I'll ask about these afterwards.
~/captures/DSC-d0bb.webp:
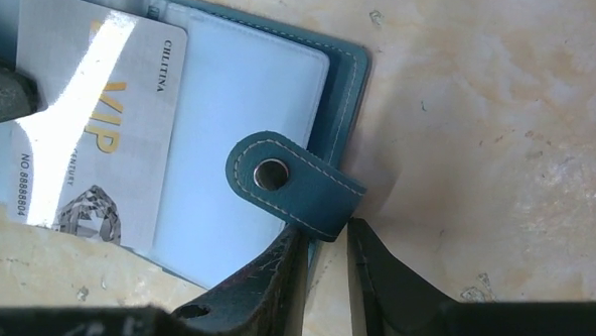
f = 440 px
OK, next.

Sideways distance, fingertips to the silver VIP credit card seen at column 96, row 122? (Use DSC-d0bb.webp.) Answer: Left by 8.3 centimetres
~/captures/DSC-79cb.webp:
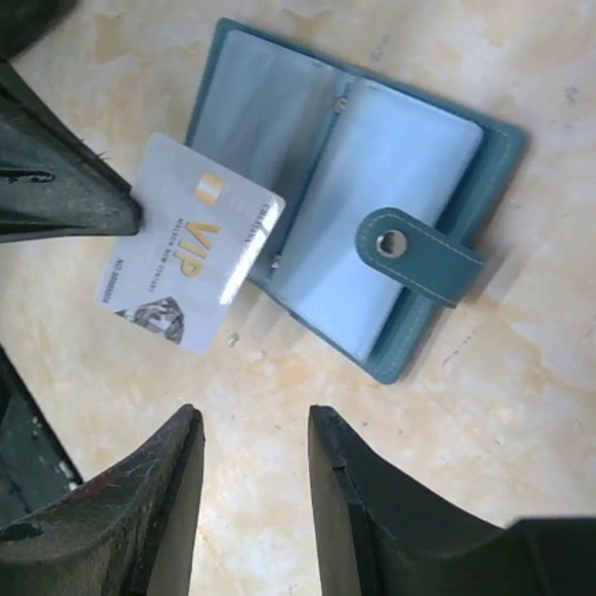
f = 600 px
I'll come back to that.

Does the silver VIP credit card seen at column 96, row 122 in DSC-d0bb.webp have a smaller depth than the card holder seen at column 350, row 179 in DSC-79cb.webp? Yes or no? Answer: Yes
